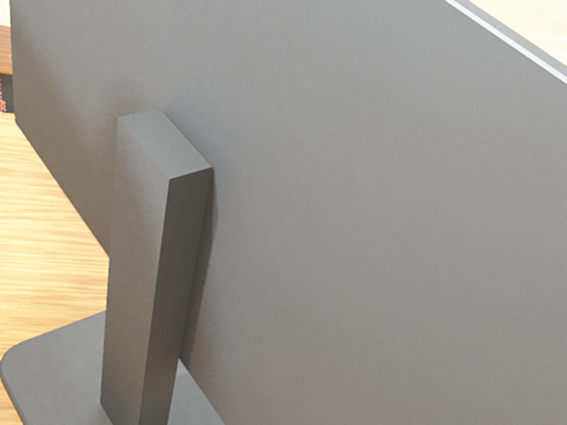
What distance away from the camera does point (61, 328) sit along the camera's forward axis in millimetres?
619

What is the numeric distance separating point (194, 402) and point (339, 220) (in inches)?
12.99

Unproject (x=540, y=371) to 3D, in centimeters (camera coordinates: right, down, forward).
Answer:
(8.5, 5.3, 24.7)

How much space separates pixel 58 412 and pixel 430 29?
1.438 ft

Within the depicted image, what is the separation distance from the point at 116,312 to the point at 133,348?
0.086ft

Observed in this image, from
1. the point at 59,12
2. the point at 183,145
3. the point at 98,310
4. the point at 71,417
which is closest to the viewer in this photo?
the point at 183,145

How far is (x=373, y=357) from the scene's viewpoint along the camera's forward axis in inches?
12.58

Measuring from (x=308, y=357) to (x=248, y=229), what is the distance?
69 mm

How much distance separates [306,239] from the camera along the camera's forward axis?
336 millimetres

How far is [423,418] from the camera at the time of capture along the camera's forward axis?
30.4 centimetres

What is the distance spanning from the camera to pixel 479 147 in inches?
9.51

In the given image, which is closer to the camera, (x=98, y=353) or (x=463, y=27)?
(x=463, y=27)

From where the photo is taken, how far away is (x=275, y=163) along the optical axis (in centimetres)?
33.8

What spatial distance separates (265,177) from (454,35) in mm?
133

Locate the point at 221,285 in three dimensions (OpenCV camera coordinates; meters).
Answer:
(-0.034, 0.040, 0.414)

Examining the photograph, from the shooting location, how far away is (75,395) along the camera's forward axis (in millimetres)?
575

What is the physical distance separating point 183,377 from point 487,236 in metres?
0.41

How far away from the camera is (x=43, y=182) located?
0.76 m

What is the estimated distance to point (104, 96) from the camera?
0.47 metres

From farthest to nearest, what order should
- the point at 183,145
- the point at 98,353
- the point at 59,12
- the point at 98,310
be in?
the point at 98,310, the point at 98,353, the point at 59,12, the point at 183,145

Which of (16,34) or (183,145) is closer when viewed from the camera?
(183,145)

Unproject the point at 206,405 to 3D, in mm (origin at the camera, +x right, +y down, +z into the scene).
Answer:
(-61, 153, 591)

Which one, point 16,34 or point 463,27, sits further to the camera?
point 16,34
